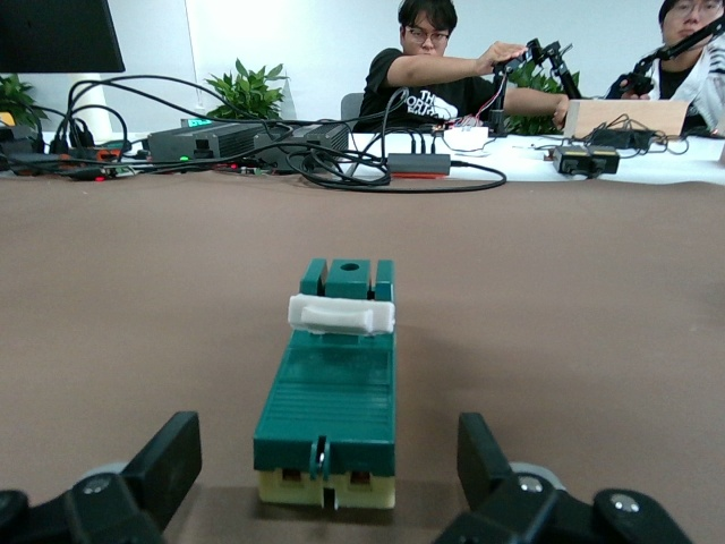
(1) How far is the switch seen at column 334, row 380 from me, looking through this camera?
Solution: 15.5 cm
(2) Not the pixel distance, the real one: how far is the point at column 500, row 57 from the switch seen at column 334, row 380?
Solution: 128.8 cm
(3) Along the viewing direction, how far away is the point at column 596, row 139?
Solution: 96.9 cm
